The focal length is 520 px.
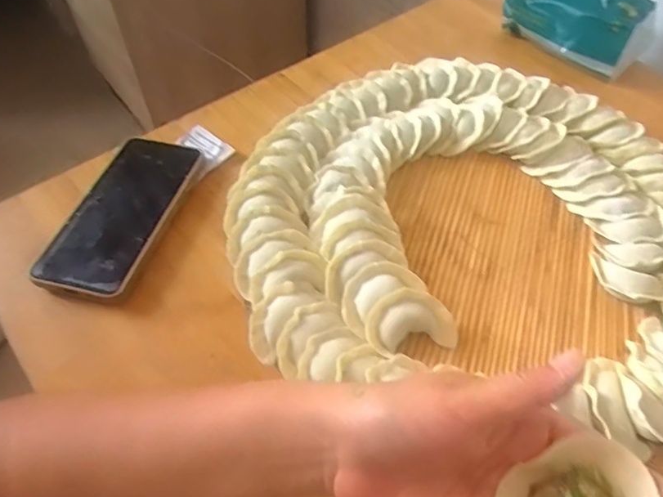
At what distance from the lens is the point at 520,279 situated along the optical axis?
40.0cm

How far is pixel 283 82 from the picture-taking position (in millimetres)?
570

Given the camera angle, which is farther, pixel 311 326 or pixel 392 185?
pixel 392 185

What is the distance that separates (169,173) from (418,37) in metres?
0.342

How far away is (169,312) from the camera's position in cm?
40.3

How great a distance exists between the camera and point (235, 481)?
0.247 metres

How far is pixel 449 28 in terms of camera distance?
2.043ft

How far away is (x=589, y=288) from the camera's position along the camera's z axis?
1.284 feet

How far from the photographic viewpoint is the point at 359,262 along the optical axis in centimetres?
38.3

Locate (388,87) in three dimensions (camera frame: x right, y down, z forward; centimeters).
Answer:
(5.7, -16.0, 51.0)

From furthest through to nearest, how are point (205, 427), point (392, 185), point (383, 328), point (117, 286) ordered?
point (392, 185)
point (117, 286)
point (383, 328)
point (205, 427)

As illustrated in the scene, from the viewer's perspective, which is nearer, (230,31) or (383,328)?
(383,328)

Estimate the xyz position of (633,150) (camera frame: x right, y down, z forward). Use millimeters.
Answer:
(273, -88, 456)

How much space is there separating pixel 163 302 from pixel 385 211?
18.7 centimetres

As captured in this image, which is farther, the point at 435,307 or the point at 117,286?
the point at 117,286

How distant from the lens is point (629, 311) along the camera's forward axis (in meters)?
0.380

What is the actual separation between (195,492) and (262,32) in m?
1.130

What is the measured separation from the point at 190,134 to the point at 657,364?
0.438 m

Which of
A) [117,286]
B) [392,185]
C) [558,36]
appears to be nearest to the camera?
[117,286]

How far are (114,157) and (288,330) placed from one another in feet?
0.842

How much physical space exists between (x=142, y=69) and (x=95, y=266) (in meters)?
0.797

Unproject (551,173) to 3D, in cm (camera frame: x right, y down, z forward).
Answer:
(19.6, -6.7, 45.2)

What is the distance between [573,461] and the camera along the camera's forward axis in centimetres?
22.1
